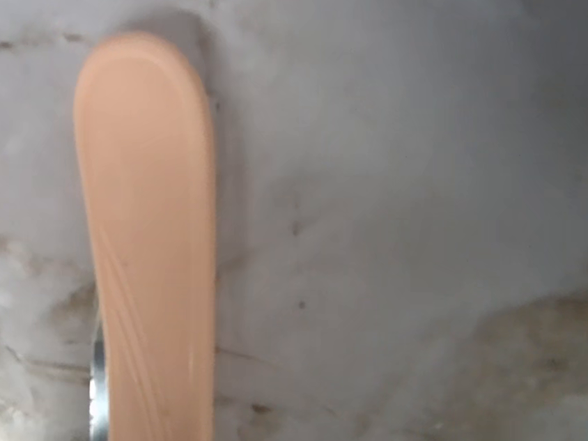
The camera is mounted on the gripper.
How far is the flat peach-pink folded knife near (148,268) from me, looking through this camera? In inches, please. No need to be exact.
Around 3 in.
How much distance separates the camera from the spot at pixel (26,294)? In inches, please. No need to be exact.
Around 3 in.
how far apart the spot at pixel (26,294) and the flat peach-pink folded knife near (148,268)
In inches, please. No need to be exact.
Around 1 in.
The spot at pixel (104,432) is how far from the camera? In inches, please. No need to be exact.
Around 3 in.
i need the depth for the spot at pixel (88,343)
In inches, please. No need to be exact.
Around 3 in.
Measure the spot at pixel (555,256) to the spot at pixel (88,343), straight line. In inches, please. No need to be exact.
Around 3 in.
